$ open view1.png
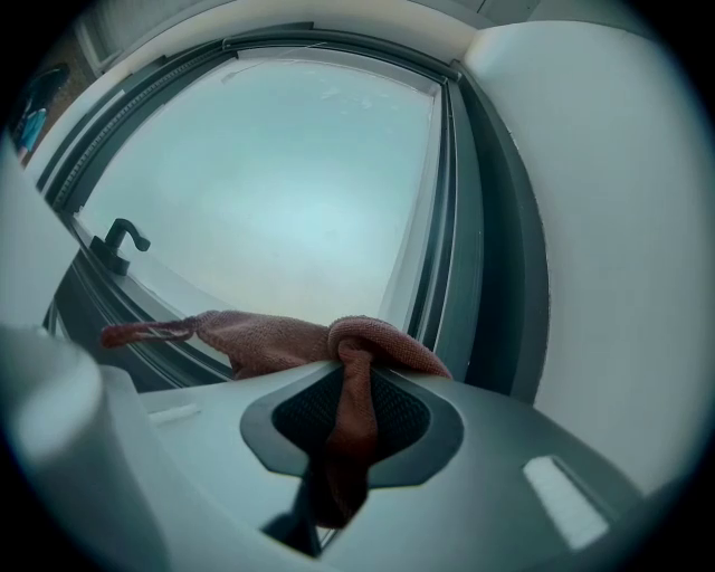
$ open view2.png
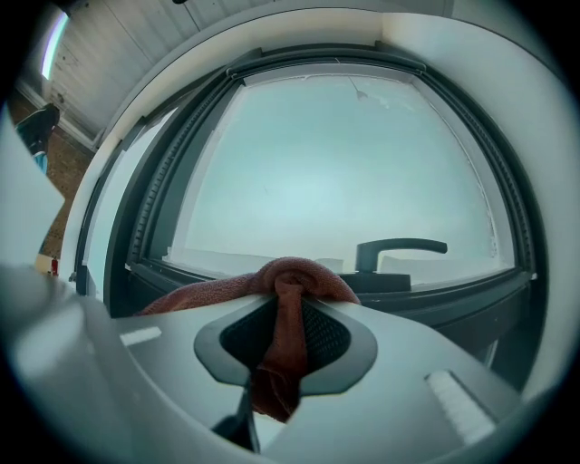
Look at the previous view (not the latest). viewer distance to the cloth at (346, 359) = 100 millimeters.
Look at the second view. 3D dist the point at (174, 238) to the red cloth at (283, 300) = 312 millimeters.
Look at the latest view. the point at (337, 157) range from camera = 238 millimeters.
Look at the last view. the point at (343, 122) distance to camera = 264 millimeters.
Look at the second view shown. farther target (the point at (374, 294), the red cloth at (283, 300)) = The point at (374, 294).
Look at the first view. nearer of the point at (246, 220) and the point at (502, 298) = The point at (502, 298).
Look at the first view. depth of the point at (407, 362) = 88 millimeters.
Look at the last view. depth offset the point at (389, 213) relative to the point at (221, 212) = -62 millimeters.
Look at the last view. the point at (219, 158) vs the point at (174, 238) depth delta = 43 millimeters.
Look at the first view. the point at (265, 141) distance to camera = 195 millimeters.
